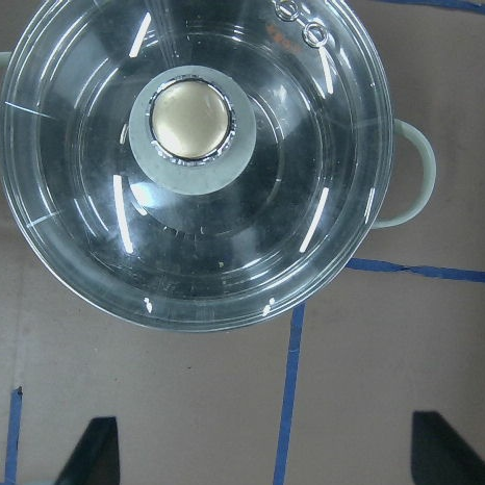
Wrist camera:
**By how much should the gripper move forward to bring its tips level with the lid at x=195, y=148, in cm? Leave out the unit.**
9.0

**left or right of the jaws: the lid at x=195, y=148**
left

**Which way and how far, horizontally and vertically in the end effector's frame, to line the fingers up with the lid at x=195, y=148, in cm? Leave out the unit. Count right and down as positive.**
[-2.7, -9.8]

